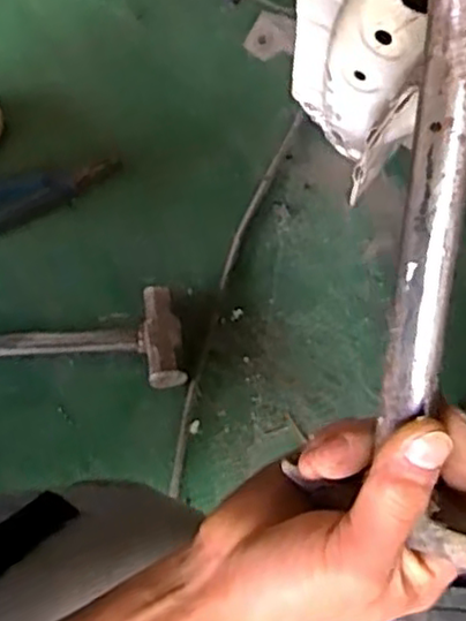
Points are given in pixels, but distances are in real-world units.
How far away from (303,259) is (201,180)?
160mm

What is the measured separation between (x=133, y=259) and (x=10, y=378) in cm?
19.5

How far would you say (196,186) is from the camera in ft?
3.15

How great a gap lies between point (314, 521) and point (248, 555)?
0.03 metres

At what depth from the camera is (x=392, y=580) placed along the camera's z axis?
0.30 m

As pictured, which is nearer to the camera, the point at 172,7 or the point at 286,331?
the point at 286,331

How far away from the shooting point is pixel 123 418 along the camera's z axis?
0.84 meters

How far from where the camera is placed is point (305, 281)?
0.93 m

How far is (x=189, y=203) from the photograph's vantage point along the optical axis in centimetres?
95.4

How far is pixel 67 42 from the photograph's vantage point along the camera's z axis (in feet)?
3.43

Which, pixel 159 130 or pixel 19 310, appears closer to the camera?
pixel 19 310

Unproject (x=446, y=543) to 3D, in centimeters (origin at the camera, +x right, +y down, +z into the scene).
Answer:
(8.0, 8.8, 29.5)

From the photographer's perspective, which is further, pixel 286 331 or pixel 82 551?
pixel 286 331

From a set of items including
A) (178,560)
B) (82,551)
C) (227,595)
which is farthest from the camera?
(82,551)

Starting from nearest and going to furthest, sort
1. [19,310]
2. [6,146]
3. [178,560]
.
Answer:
1. [178,560]
2. [19,310]
3. [6,146]

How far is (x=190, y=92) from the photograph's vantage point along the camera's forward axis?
3.320ft

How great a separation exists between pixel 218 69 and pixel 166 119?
103 millimetres

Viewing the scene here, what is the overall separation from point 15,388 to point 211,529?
0.55 meters

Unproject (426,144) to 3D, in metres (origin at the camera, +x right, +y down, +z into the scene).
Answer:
(0.068, -0.058, 0.276)

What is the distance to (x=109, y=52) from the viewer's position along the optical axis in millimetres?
1042

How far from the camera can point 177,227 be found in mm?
943

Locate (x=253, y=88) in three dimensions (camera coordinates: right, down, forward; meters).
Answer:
(0.026, -0.285, 1.011)
